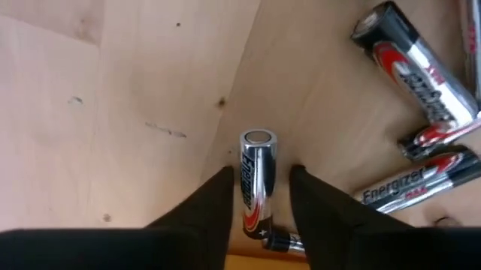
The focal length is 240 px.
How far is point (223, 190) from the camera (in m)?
0.081
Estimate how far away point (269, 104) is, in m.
0.083
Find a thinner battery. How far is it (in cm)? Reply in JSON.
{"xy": [452, 169], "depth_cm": 8.7}
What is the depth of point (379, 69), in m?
0.077
